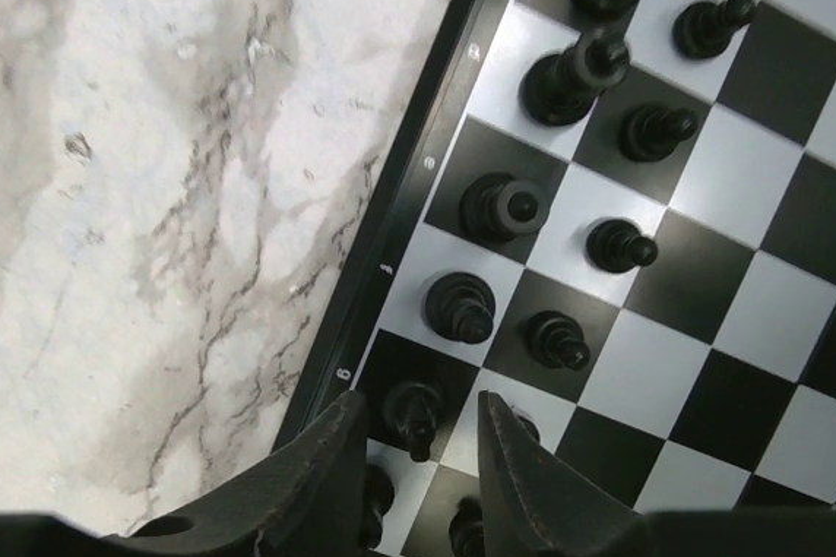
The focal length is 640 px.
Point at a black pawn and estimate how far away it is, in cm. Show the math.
Position in the image: (711, 21)
Edges: (694, 4), (729, 40)
Size in the image = √((729 - 694)² + (40 - 4)²) = 50 px
True size ≈ 1.4 cm
Depth = focal length × true size / size in the image = 640 × 1.4 / 50 = 17.9 cm
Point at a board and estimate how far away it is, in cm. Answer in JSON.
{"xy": [808, 369], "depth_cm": 19.6}
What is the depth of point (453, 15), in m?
0.168
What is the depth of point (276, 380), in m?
0.195
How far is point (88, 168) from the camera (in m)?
0.179
